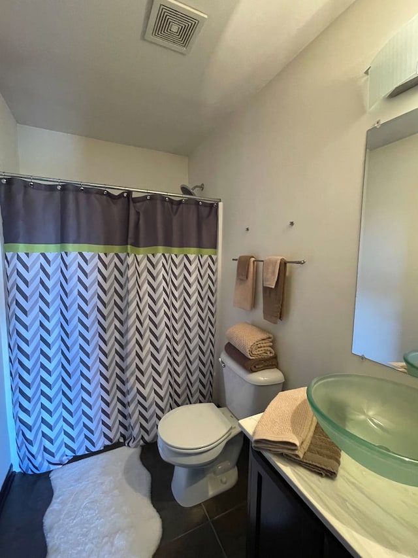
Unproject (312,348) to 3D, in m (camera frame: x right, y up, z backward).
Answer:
(0.51, -0.34, -1.24)

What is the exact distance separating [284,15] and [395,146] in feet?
2.39

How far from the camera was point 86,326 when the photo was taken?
168cm

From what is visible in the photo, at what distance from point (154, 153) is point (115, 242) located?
3.73 feet

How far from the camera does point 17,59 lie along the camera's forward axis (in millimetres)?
1274

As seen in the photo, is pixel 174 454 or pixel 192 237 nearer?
pixel 174 454

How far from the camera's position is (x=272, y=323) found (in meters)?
1.47

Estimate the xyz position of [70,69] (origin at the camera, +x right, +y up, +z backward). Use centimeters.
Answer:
(-74, 112, -135)

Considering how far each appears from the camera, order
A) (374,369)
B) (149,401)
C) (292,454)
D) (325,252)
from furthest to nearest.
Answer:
1. (149,401)
2. (325,252)
3. (374,369)
4. (292,454)

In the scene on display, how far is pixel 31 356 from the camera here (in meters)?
1.54

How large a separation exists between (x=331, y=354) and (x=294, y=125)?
3.78 ft

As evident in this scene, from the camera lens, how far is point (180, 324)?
1.96 meters

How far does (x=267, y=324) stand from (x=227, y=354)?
0.32m

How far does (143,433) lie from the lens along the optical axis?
72.9 inches

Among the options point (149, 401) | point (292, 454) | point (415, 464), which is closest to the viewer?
point (415, 464)

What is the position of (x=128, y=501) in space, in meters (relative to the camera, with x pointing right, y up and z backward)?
(-0.45, -1.26, -1.43)

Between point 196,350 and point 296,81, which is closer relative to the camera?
point 296,81

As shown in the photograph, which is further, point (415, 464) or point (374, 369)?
point (374, 369)

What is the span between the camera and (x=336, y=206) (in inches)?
43.5

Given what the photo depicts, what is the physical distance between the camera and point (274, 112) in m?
1.42

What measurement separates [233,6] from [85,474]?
2.58m

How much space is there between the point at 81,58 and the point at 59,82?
0.28 meters

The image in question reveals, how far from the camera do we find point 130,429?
73.2 inches
